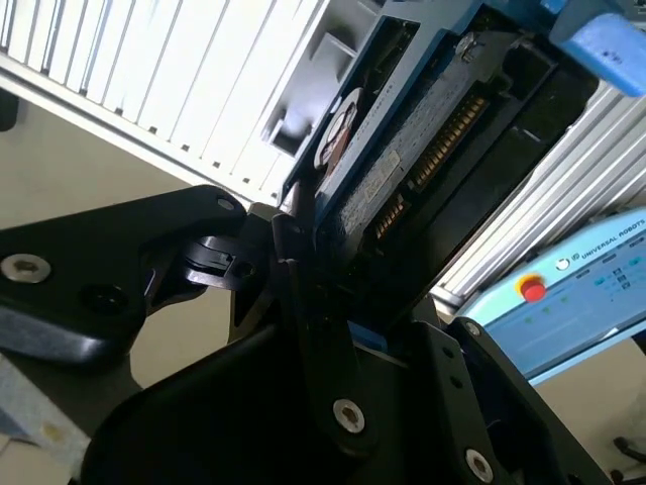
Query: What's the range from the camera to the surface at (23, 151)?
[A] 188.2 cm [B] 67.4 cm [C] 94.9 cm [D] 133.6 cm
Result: [D] 133.6 cm
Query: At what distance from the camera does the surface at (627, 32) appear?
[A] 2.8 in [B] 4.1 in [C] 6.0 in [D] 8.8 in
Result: [A] 2.8 in
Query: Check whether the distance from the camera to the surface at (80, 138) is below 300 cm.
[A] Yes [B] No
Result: [A] Yes
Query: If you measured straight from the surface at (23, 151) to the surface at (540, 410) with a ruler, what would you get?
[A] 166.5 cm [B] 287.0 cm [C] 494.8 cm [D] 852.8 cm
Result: [A] 166.5 cm
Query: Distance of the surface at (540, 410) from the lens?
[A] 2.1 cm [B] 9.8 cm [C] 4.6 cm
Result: [B] 9.8 cm
